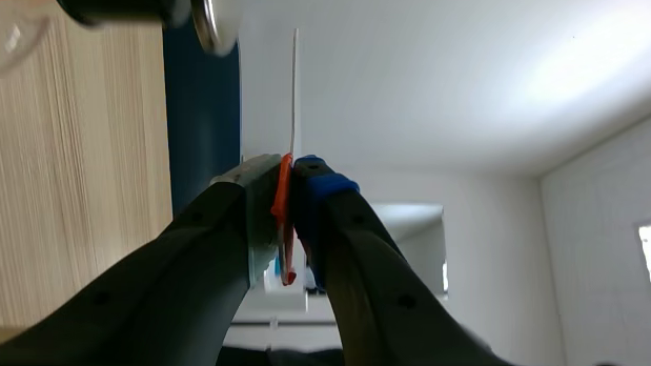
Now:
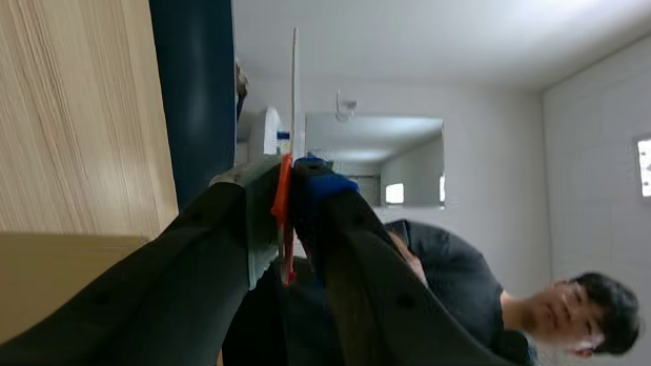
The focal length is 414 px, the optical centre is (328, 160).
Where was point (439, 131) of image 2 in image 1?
[439, 218]
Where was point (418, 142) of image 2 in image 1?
[418, 228]
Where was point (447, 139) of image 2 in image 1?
[447, 226]
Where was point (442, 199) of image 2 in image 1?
[445, 288]
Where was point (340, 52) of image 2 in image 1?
[340, 140]
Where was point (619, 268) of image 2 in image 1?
[639, 365]
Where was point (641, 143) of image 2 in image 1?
[641, 229]
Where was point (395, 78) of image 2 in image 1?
[395, 165]
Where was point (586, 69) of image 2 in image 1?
[579, 157]
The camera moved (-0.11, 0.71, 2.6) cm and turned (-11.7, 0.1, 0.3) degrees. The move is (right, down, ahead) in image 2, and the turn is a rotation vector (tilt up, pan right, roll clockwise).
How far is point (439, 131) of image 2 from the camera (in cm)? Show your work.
Same point in image 1: (439, 218)
Lens distortion: small
Without the rotation = (439, 218) rotated by (11.7, -0.1, -0.3) degrees = (437, 132)
Disparity in x = 437 - 439 = -2 px, too small to triangulate
Estimated depth ~ 269.9 cm
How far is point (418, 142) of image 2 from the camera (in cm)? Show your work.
Same point in image 1: (418, 228)
Lens distortion: small
Without the rotation = (418, 228) rotated by (11.7, -0.1, -0.3) degrees = (416, 142)
Disparity in x = 416 - 418 = -2 px, too small to triangulate
Estimated depth ~ 288.0 cm
